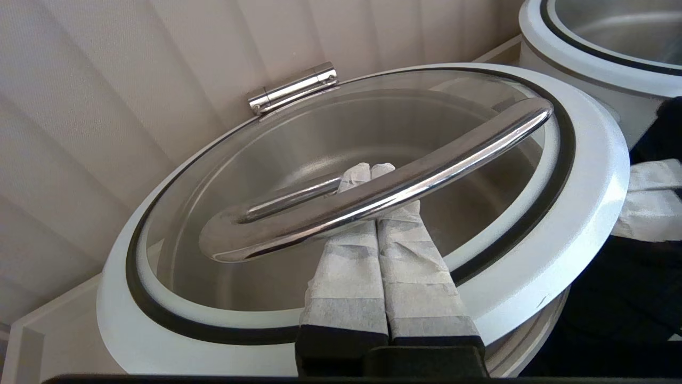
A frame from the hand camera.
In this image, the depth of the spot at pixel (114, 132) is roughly 39cm.
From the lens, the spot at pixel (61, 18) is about 32cm away.
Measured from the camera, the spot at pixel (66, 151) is 38cm away.
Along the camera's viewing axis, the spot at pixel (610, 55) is 30cm out.
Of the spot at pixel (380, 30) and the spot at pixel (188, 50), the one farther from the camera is the spot at pixel (380, 30).
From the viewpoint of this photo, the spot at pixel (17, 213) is 39cm away.
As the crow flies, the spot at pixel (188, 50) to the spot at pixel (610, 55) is 41cm.
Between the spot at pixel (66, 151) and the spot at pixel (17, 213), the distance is 10cm.
